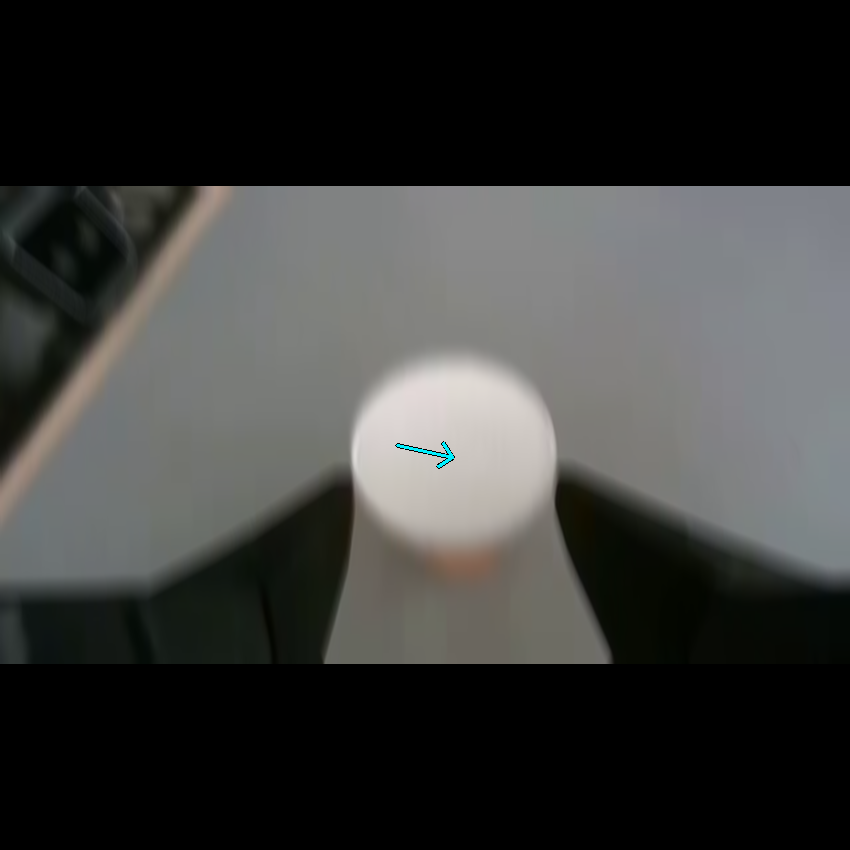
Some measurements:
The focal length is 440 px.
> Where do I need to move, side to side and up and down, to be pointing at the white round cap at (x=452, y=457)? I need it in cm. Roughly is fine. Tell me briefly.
About 0 cm to the left and 1 cm up.
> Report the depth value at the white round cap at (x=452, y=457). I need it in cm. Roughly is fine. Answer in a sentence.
The white round cap at (x=452, y=457) sits about 11 cm away.
